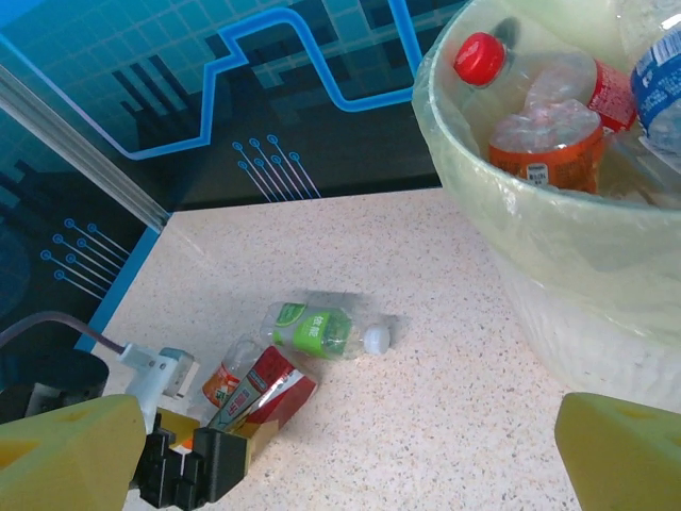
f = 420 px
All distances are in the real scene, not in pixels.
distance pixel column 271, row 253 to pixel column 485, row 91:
467 mm.
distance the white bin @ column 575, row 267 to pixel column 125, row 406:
180 mm.
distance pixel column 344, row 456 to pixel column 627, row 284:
358 mm.
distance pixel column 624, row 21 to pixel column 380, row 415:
406 mm.
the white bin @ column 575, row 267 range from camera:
184 mm.
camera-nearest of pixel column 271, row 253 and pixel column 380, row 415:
Pixel column 380, row 415.
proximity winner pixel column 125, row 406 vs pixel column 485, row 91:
Pixel column 125, row 406.
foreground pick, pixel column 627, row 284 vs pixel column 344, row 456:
Pixel column 627, row 284.
